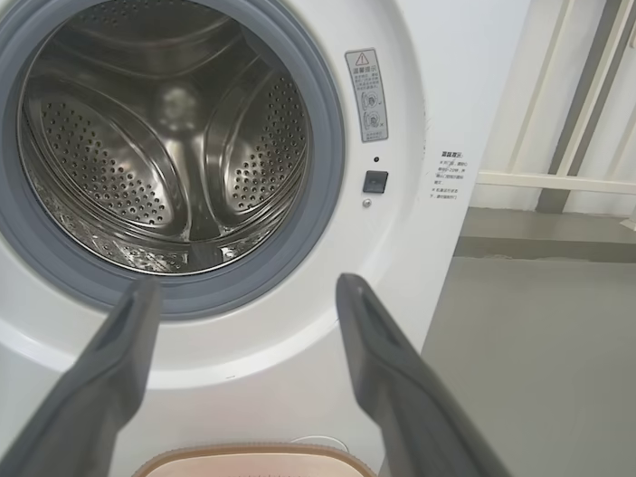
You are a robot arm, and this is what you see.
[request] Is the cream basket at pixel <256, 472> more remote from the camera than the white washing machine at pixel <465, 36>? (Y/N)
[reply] Y
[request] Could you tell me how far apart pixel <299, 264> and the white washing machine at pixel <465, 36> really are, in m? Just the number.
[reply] 0.260
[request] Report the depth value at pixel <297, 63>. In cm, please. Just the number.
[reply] 36.8
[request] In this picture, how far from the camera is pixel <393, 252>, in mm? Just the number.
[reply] 468
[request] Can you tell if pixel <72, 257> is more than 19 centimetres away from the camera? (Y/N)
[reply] Y
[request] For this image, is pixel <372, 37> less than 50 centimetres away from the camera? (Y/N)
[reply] Y
